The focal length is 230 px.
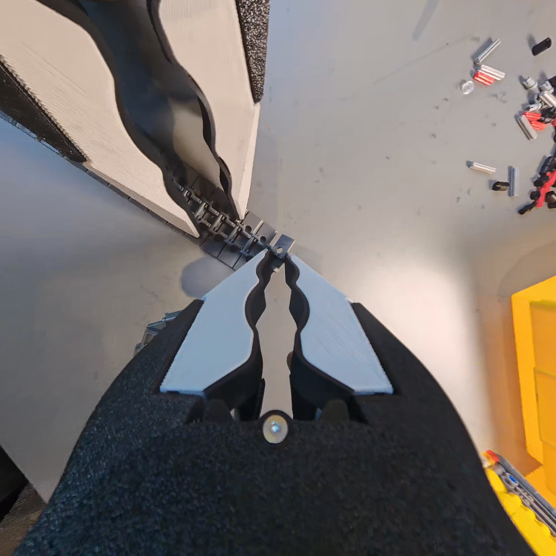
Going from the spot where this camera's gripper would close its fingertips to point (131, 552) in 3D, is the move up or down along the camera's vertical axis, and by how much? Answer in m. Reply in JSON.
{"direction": "down", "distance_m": 0.058}

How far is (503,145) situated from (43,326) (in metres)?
0.359

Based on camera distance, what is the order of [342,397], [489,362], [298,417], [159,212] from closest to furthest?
[342,397] < [159,212] < [298,417] < [489,362]

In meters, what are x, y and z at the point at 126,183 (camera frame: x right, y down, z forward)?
(-0.063, -0.040, 0.098)

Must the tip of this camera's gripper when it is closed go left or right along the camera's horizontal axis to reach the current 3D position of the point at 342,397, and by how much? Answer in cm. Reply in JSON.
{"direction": "right", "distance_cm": 1.7}

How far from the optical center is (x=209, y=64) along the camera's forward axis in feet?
0.266

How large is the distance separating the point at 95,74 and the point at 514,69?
0.290m

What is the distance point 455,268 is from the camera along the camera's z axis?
7.91 inches

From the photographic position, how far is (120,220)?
140 millimetres

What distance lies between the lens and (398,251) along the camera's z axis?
0.186m

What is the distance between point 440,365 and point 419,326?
1.87 inches

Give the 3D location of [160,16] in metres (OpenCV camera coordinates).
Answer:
(-0.035, -0.077, 0.069)

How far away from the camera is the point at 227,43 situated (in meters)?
0.079

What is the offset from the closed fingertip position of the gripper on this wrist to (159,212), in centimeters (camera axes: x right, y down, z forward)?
(-6.0, -1.9, -3.5)

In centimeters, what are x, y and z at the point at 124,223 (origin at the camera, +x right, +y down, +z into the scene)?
(-9.3, -3.3, 14.1)

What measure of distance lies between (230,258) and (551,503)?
38.8cm

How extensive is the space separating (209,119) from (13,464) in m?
0.248

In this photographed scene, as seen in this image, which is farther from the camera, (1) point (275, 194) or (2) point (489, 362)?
(2) point (489, 362)

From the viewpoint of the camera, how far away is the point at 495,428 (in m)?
0.240

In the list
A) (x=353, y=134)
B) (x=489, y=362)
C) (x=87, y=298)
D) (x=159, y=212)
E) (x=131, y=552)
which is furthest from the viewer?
(x=489, y=362)

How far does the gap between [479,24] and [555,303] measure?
0.216 meters

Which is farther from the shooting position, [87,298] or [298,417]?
[298,417]

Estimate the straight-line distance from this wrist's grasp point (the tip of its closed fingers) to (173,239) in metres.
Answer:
0.067

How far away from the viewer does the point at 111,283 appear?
143mm

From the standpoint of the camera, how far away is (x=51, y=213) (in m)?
0.132

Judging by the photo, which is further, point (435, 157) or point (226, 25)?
point (435, 157)

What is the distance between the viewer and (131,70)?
0.430ft
